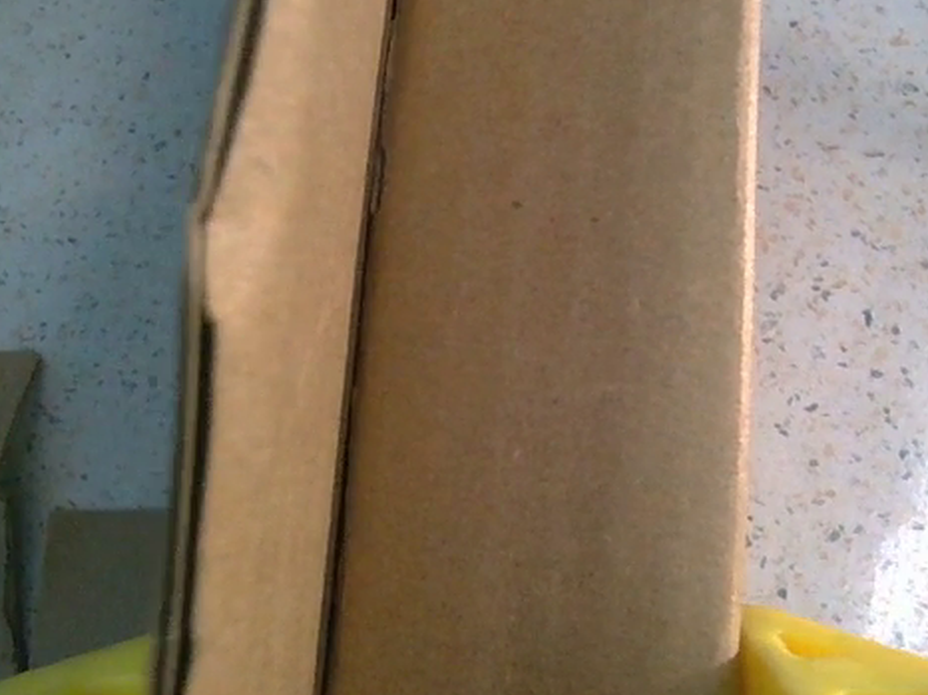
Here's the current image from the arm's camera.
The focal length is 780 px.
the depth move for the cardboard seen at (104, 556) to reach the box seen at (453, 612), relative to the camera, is closer
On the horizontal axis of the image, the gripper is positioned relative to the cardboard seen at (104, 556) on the right.
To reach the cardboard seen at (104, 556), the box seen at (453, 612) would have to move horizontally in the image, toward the left.
